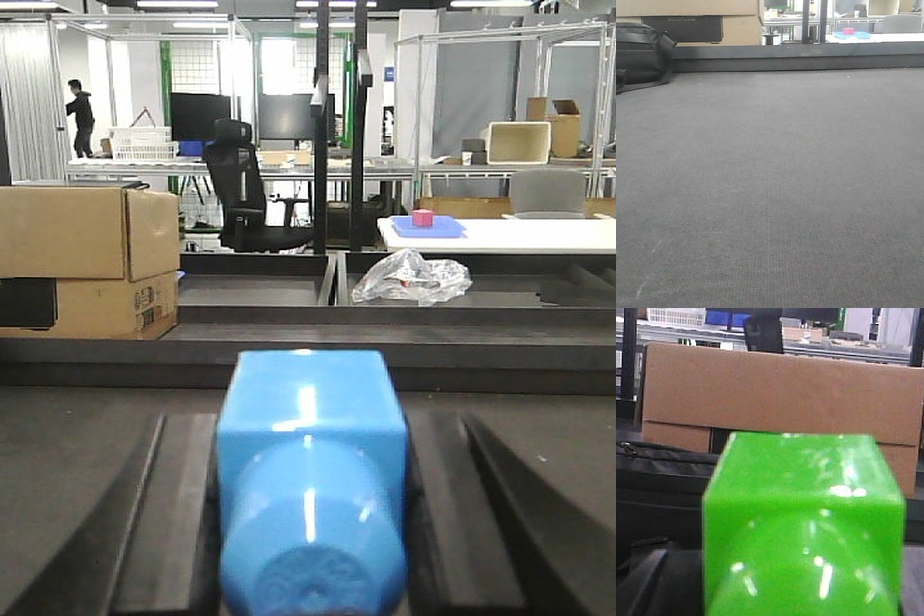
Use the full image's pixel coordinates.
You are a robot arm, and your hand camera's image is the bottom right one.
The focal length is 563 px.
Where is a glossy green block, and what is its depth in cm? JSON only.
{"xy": [805, 554], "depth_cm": 7.7}
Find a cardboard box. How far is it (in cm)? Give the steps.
Pixel: (779, 394)
Opposite edges: (639, 399), (922, 433)
Size in the image = √((922 − 639)² + (433 − 399)²) = 285 px
Physical size ≈ 48.9 cm
Depth = focal length × physical size / size in the image = 563 × 48.9 / 285 = 96.6 cm
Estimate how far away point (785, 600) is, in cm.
7.3
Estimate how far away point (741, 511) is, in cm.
8.5
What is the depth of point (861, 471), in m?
0.093
